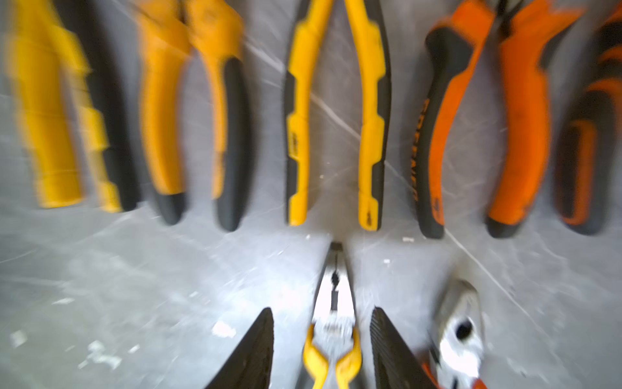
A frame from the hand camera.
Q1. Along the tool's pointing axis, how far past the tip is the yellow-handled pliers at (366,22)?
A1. 5.4 centimetres

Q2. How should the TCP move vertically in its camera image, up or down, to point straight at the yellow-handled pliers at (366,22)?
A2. up

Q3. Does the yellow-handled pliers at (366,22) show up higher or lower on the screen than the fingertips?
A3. higher

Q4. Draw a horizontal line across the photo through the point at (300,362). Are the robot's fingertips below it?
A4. no

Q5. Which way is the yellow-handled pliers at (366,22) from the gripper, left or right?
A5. right

